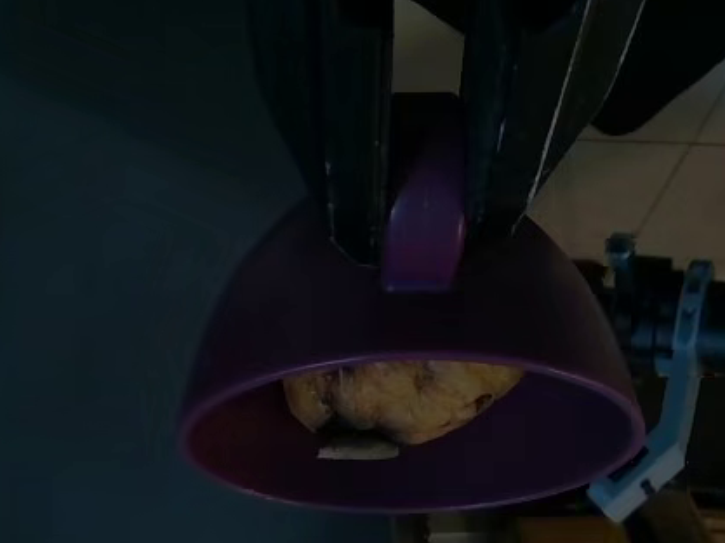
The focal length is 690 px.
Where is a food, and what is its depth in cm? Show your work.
Location: (405, 401)
Edges: (302, 422), (509, 389)
Apparent span = sqrt((509 - 302)^2 + (422 - 389)^2) = 210 px
Real span ≈ 4.7 cm
Depth = focal length * real span / apparent span = 690 * 4.7 / 210 = 15.4 cm
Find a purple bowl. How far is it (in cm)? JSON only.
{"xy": [296, 312], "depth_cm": 10.0}
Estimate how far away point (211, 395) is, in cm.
10.6
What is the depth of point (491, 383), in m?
0.151
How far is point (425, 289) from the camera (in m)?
0.095
